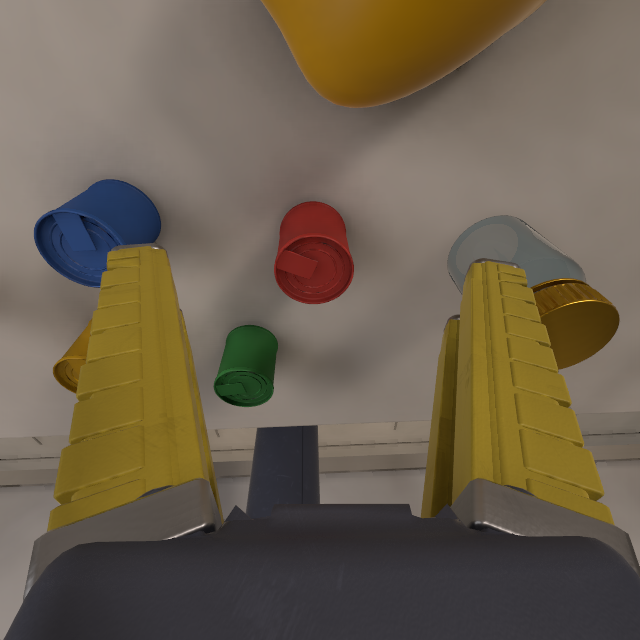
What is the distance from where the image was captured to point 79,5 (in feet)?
0.53

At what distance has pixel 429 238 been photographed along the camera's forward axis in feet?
0.81

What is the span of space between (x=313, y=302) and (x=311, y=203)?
70 millimetres

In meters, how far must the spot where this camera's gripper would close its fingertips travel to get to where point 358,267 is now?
0.12

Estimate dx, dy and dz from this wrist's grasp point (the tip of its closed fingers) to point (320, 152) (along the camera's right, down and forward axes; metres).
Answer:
(0.000, -0.095, 0.061)

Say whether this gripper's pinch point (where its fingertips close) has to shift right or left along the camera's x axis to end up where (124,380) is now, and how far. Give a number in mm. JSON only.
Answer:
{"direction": "left", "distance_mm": 44}

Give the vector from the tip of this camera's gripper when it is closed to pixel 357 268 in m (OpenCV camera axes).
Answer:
(0.031, -0.030, 0.116)

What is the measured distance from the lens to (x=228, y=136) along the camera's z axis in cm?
20.0

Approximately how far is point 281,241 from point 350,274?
4.8 centimetres

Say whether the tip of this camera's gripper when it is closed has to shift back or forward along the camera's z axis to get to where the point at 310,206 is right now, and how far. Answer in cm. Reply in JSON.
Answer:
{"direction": "forward", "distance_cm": 7.4}

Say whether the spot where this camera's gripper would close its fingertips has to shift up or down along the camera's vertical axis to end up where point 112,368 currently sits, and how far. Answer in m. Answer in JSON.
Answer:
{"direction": "down", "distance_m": 0.023}

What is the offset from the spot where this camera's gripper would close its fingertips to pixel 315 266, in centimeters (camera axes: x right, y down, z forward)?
(-0.3, -2.1, 5.3)

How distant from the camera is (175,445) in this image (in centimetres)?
6.4

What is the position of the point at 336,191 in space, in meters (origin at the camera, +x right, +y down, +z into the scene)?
(0.011, -0.089, 0.223)

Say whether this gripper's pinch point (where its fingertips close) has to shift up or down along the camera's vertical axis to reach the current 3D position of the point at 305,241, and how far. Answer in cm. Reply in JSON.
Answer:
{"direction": "up", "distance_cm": 3.4}

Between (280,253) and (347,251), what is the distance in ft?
0.13

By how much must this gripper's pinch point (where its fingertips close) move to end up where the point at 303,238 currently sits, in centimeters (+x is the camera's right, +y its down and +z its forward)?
(-0.9, -3.5, 3.9)

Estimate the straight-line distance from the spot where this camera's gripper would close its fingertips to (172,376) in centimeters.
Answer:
8.2

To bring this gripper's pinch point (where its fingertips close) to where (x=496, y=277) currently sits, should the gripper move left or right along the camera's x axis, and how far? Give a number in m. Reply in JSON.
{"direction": "right", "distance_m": 0.067}

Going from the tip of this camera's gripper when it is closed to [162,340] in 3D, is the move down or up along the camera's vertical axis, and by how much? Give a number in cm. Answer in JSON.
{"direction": "down", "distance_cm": 1.7}
